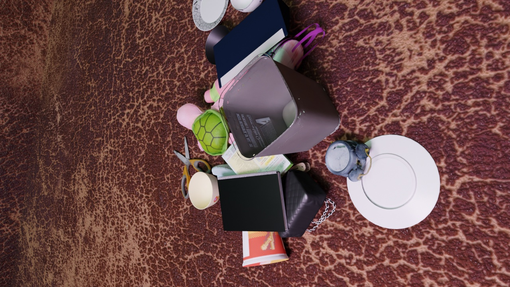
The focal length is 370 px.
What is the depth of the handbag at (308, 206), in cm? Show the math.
Opposite edges: (298, 170), (298, 237)
True size across the line of sight ≈ 17.1 cm
Size in pixels = 237 − 170 = 67 px
Distance = focal length × true size / size in pixels = 370 × 17.1 / 67 = 94.4 cm
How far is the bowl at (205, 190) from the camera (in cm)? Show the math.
Opposite edges: (202, 172), (202, 209)
True size across the line of sight ≈ 12.1 cm
Size in pixels = 209 − 172 = 37 px
Distance = focal length × true size / size in pixels = 370 × 12.1 / 37 = 121.0 cm
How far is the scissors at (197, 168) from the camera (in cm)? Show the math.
Opposite edges: (184, 137), (187, 198)
True size across the line of sight ≈ 21.9 cm
Size in pixels = √((187 − 184)² + (198 − 137)²) = 61 px
Distance = focal length × true size / size in pixels = 370 × 21.9 / 61 = 132.8 cm
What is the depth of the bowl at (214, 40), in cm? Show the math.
Opposite edges: (224, 25), (208, 61)
True size across the line of sight ≈ 12.5 cm
Size in pixels = √((224 − 208)² + (61 − 25)²) = 39 px
Distance = focal length × true size / size in pixels = 370 × 12.5 / 39 = 118.6 cm
